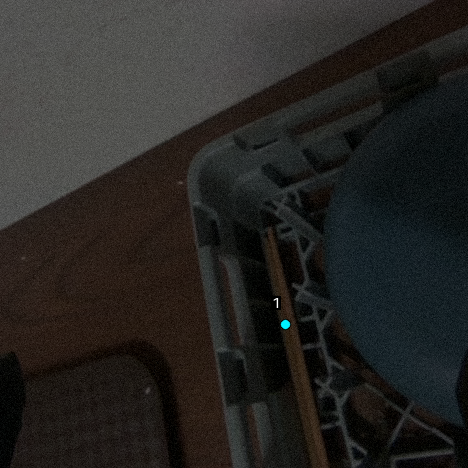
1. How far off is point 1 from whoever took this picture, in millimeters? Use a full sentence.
Point 1 lies at roughly 311 mm from the camera.
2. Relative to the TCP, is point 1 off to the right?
Yes
